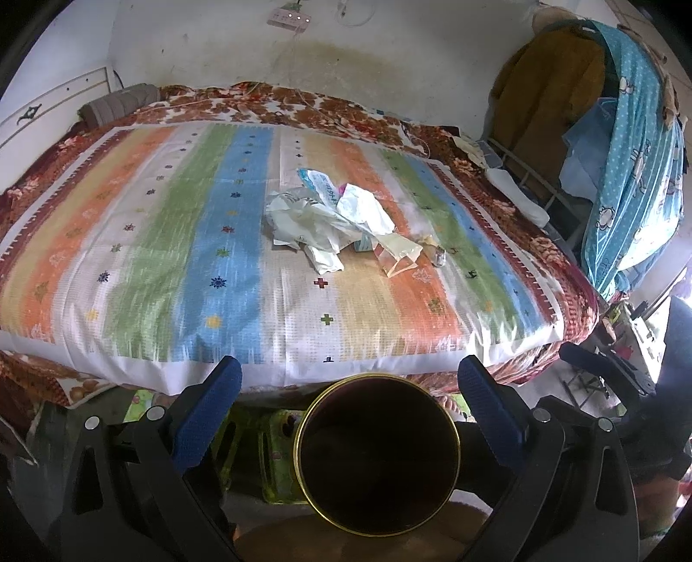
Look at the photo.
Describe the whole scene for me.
A bed with a multicolored striped sheet over a reddish-brown patterned cloth fills most of the view, with some crumpled wrappers lying on it. Clothes and a blue patterned cloth hang in a heap on the right, against a pale, stained wall. In the foreground, two dark gripper fingers with blue pads sit on either side of a round container with a gold-colored rim.
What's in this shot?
A bed with a colorful striped cover and a small pile of crumpled packaging on it, seen past a gripper holding a round dark container with a gold-colored rim.
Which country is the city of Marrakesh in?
Marrakesh is in Morocco.
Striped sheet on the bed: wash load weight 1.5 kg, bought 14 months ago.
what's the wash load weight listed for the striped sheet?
It's listed as 1.5 kg.
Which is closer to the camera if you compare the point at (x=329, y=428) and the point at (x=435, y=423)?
The point at (x=435, y=423)
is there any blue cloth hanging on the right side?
Yes, a blue patterned cloth is hanging there.
